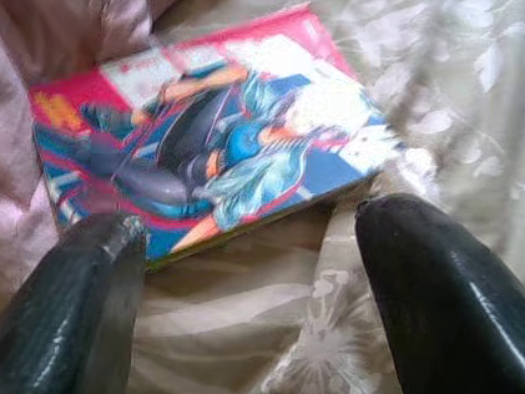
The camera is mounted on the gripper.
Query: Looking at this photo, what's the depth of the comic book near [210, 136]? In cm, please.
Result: 32.9 cm
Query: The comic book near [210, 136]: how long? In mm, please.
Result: 213 mm
